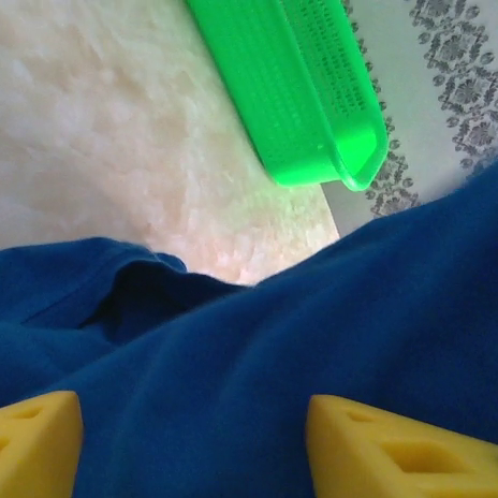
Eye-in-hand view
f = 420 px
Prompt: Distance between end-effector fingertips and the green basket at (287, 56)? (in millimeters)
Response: 399

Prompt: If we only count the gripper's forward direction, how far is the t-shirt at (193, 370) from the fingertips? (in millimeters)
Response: 26

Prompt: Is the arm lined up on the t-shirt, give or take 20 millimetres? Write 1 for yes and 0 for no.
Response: 1

